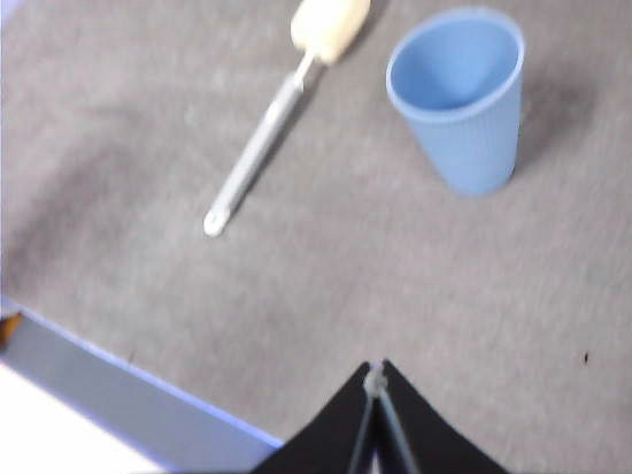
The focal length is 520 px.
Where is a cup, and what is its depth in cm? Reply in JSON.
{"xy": [453, 75], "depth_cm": 35.1}
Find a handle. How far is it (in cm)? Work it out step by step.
Position in the image: (238, 183)
Endpoints: (208, 235), (299, 76)
Apparent span = √((299 - 208)² + (235 - 76)²) = 183 px
Real span ≈ 16.9 cm
Depth = focal length × real span / apparent span = 520 × 16.9 / 183 = 48.0 cm
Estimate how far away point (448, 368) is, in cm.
34.5
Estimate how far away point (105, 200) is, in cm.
51.3
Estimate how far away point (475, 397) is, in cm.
33.3
